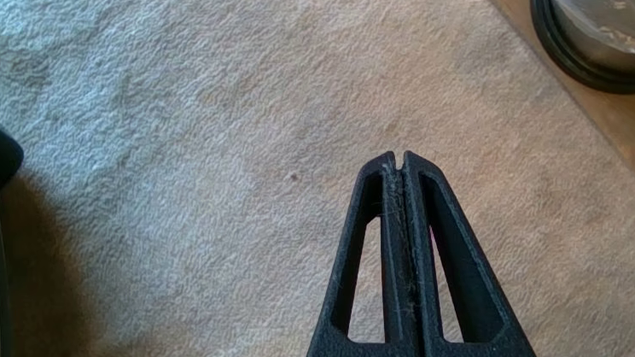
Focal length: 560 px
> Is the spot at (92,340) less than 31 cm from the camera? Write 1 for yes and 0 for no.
0
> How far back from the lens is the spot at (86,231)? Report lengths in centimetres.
67.9
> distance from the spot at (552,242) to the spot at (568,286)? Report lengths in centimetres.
5.5
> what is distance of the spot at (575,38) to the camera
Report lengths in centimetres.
65.3
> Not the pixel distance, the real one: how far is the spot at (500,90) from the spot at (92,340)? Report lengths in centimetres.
57.2
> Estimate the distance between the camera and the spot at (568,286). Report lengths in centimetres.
64.5
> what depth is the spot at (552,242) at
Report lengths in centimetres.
65.4
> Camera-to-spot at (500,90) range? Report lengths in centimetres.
68.6
